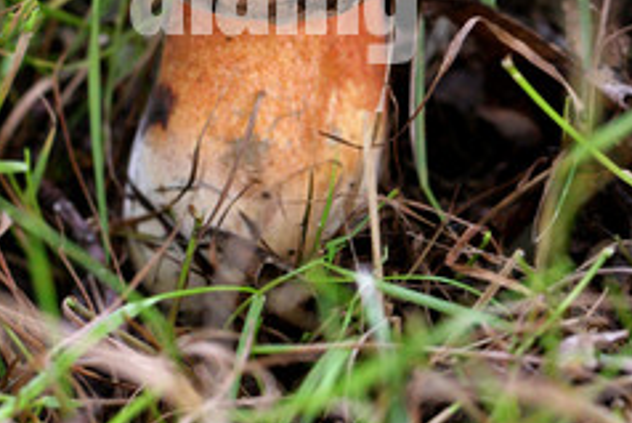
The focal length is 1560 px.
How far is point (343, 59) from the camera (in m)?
0.298
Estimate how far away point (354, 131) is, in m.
0.300
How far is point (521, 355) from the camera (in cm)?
24.7
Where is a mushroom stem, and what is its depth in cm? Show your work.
Pixel: (256, 137)
Edges: (139, 256), (383, 17)
Span in pixels = sqrt((383 - 139)^2 + (256 - 17)^2) = 342 px
Real span: about 6.5 cm
Depth = focal length * real span / span in pixels = 1560 * 6.5 / 342 = 29.6 cm
